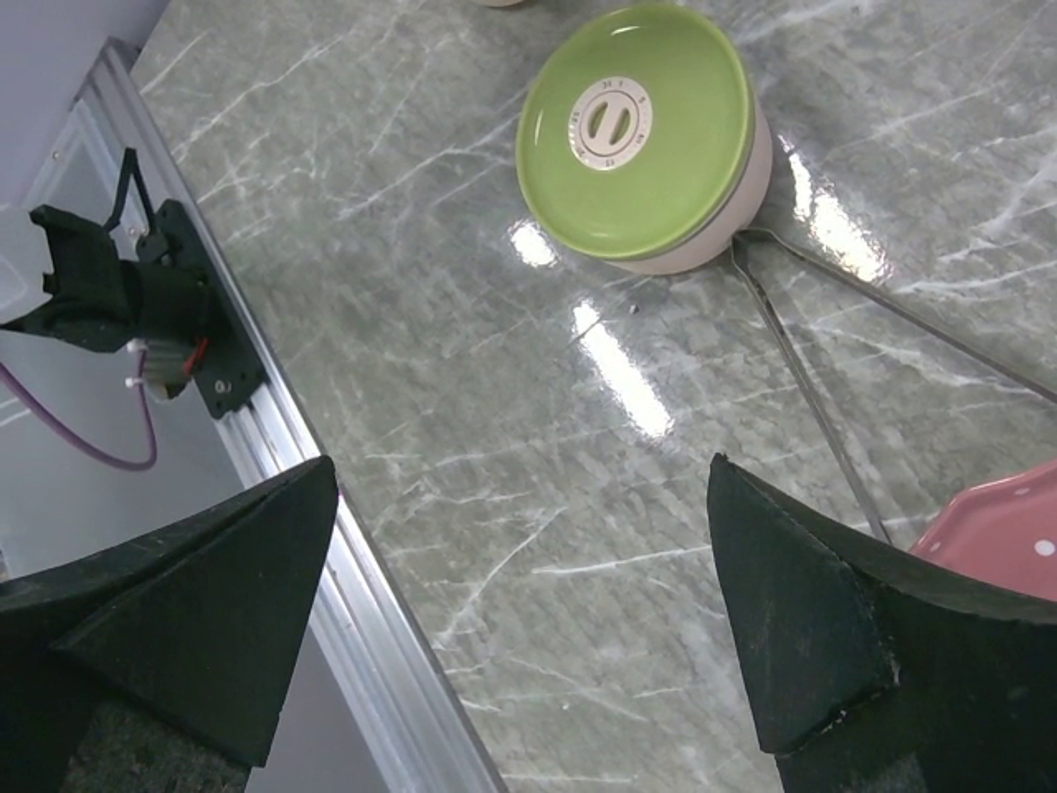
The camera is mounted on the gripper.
Determine the physical width of the green lid. Measure in inches. Answer in JSON.
Answer: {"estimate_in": 4.5}
Report the point-to-point distance between the pink plate located at [993, 536] and the green lid located at [636, 119]. Measure in inches. Answer in JSON.
Answer: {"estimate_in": 9.7}
Tell me the distance between the camera and the green lid. Measure in inches. Answer in JSON.
Answer: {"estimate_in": 11.8}
